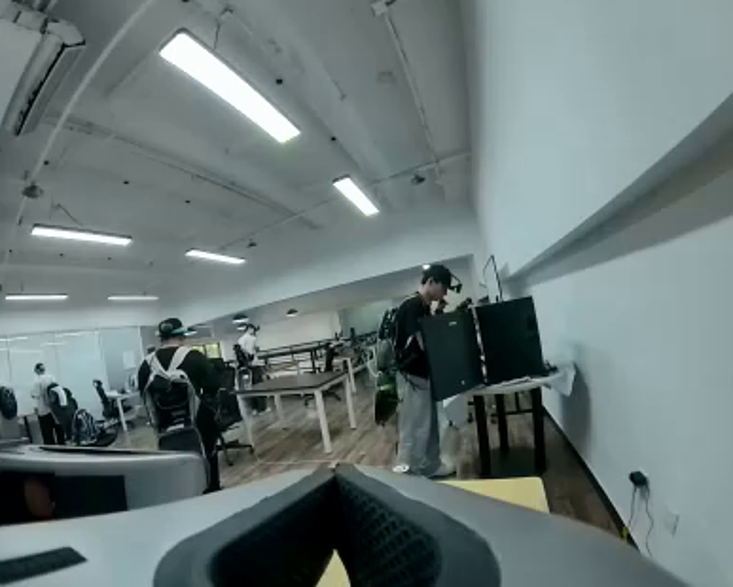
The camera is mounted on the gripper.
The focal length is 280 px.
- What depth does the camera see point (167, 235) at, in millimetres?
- About 4435 millimetres.
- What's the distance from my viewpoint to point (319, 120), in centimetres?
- About 278.1 centimetres.
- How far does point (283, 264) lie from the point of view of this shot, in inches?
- About 219.8 inches.
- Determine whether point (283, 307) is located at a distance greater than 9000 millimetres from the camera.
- No.
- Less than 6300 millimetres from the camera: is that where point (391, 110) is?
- Yes.
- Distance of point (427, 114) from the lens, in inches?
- About 103.7 inches.
